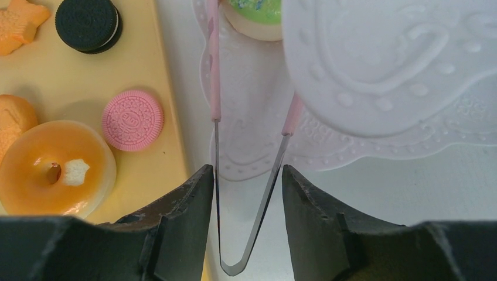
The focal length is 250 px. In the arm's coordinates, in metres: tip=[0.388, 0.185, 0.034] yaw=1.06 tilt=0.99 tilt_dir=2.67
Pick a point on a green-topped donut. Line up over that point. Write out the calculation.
Green-topped donut: at (261, 11)
Going straight down, the gripper lands at: (250, 168)
Offset right in the picture ≈ 0.009 m
Offset up in the picture ≈ 0.097 m
Picture right, in the arm's axes = (cos(yaw), sin(yaw)) = (cos(1.06), sin(1.06)) = (0.489, 0.872)
Picture up, in the arm's axes = (-sin(yaw), cos(yaw)) = (-0.872, 0.489)
Move = offset right × picture right + offset up × picture up = 0.009 × (0.489, 0.872) + 0.097 × (-0.872, 0.489) = (-0.080, 0.055) m
Target = tip + move = (0.388, 0.185) + (-0.080, 0.055) = (0.308, 0.240) m
Distance to move = √((-0.080)² + 0.055²) = 0.097 m
Lined up before moving (within 0.02 m)? 0.097 ≥ 0.02, so no
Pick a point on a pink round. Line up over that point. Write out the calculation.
Pink round: at (133, 114)
Going straight down, the gripper lands at: (250, 168)
Offset right in the picture ≈ -0.082 m
Offset up in the picture ≈ 0.038 m
Picture right, in the arm's axes = (cos(yaw), sin(yaw)) = (cos(1.06), sin(1.06)) = (0.489, 0.872)
Picture up, in the arm's axes = (-sin(yaw), cos(yaw)) = (-0.872, 0.489)
Move = offset right × picture right + offset up × picture up = -0.082 × (0.489, 0.872) + 0.038 × (-0.872, 0.489) = (-0.073, -0.053) m
Target = tip + move = (0.388, 0.185) + (-0.073, -0.053) = (0.315, 0.132) m
Distance to move = √((-0.073)² + (-0.053)²) = 0.090 m
Lined up before moving (within 0.02 m)? 0.090 ≥ 0.02, so no
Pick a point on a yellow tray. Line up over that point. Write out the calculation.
Yellow tray: at (70, 81)
Going straight down, the gripper lands at: (250, 168)
Offset right in the picture ≈ -0.139 m
Offset up in the picture ≈ 0.066 m
Picture right, in the arm's axes = (cos(yaw), sin(yaw)) = (cos(1.06), sin(1.06)) = (0.489, 0.872)
Picture up, in the arm's axes = (-sin(yaw), cos(yaw)) = (-0.872, 0.489)
Move = offset right × picture right + offset up × picture up = -0.139 × (0.489, 0.872) + 0.066 × (-0.872, 0.489) = (-0.126, -0.089) m
Target = tip + move = (0.388, 0.185) + (-0.126, -0.089) = (0.262, 0.096) m
Distance to move = √((-0.126)² + (-0.089)²) = 0.154 m
Lined up before moving (within 0.02 m)? 0.154 ≥ 0.02, so no
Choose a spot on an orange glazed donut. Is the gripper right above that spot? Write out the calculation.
Orange glazed donut: at (57, 166)
Going straight down, the gripper lands at: (250, 168)
Offset right in the picture ≈ -0.119 m
Offset up in the picture ≈ 0.001 m
Picture right, in the arm's axes = (cos(yaw), sin(yaw)) = (cos(1.06), sin(1.06)) = (0.489, 0.872)
Picture up, in the arm's axes = (-sin(yaw), cos(yaw)) = (-0.872, 0.489)
Move = offset right × picture right + offset up × picture up = -0.119 × (0.489, 0.872) + 0.001 × (-0.872, 0.489) = (-0.059, -0.103) m
Target = tip + move = (0.388, 0.185) + (-0.059, -0.103) = (0.329, 0.082) m
Distance to move = √((-0.059)² + (-0.103)²) = 0.119 m
Lined up (within 0.02 m)? 0.119 ≥ 0.02, so no
